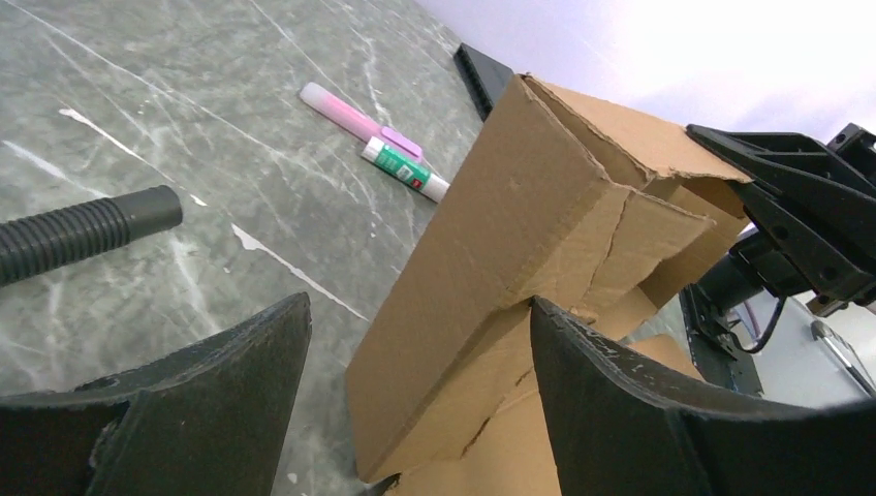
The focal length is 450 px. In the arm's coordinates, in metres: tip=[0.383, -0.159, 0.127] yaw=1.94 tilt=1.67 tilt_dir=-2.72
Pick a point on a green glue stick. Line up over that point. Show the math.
Green glue stick: at (378, 154)
Spot straight below the gripper: (308, 430)
Offset right in the picture ≈ 0.006 m
Offset up in the picture ≈ 0.231 m
Picture right, in the arm's axes = (cos(yaw), sin(yaw)) = (cos(1.94), sin(1.94)) = (-0.361, 0.933)
Picture up, in the arm's axes = (-sin(yaw), cos(yaw)) = (-0.933, -0.361)
Move = offset right × picture right + offset up × picture up = 0.006 × (-0.361, 0.933) + 0.231 × (-0.933, -0.361) = (-0.218, -0.078) m
Target = tip + move = (0.383, -0.159) + (-0.218, -0.078) = (0.165, -0.237) m
Distance to move = √((-0.218)² + (-0.078)²) = 0.232 m
Lined up to begin with (within 0.02 m)? 0.232 ≥ 0.02, so no
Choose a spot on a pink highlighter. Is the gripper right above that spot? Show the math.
Pink highlighter: at (326, 103)
Spot straight below the gripper: (308, 430)
Offset right in the picture ≈ -0.049 m (measured parallel to the ground, though from here the point appears right of the landing spot)
Offset up in the picture ≈ 0.268 m
Picture right, in the arm's axes = (cos(yaw), sin(yaw)) = (cos(1.94), sin(1.94)) = (-0.361, 0.933)
Picture up, in the arm's axes = (-sin(yaw), cos(yaw)) = (-0.933, -0.361)
Move = offset right × picture right + offset up × picture up = -0.049 × (-0.361, 0.933) + 0.268 × (-0.933, -0.361) = (-0.232, -0.142) m
Target = tip + move = (0.383, -0.159) + (-0.232, -0.142) = (0.151, -0.301) m
Distance to move = √((-0.232)² + (-0.142)²) = 0.272 m
Lined up (within 0.02 m)? 0.272 ≥ 0.02, so no
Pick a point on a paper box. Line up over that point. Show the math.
Paper box: at (588, 217)
Spot straight below the gripper: (308, 430)
Offset right in the picture ≈ 0.027 m
Offset up in the picture ≈ 0.006 m
Picture right, in the arm's axes = (cos(yaw), sin(yaw)) = (cos(1.94), sin(1.94)) = (-0.361, 0.933)
Picture up, in the arm's axes = (-sin(yaw), cos(yaw)) = (-0.933, -0.361)
Move = offset right × picture right + offset up × picture up = 0.027 × (-0.361, 0.933) + 0.006 × (-0.933, -0.361) = (-0.015, 0.023) m
Target = tip + move = (0.383, -0.159) + (-0.015, 0.023) = (0.368, -0.136) m
Distance to move = √((-0.015)² + 0.023²) = 0.027 m
Lined up to begin with (within 0.02 m)? 0.027 ≥ 0.02, so no
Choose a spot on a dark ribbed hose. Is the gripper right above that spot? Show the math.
Dark ribbed hose: at (50, 240)
Spot straight below the gripper: (308, 430)
Offset right in the picture ≈ -0.133 m
Offset up in the picture ≈ 0.044 m
Picture right, in the arm's axes = (cos(yaw), sin(yaw)) = (cos(1.94), sin(1.94)) = (-0.361, 0.933)
Picture up, in the arm's axes = (-sin(yaw), cos(yaw)) = (-0.933, -0.361)
Move = offset right × picture right + offset up × picture up = -0.133 × (-0.361, 0.933) + 0.044 × (-0.933, -0.361) = (0.007, -0.140) m
Target = tip + move = (0.383, -0.159) + (0.007, -0.140) = (0.390, -0.299) m
Distance to move = √(0.007² + (-0.140)²) = 0.140 m
Lined up (within 0.02 m)? 0.140 ≥ 0.02, so no
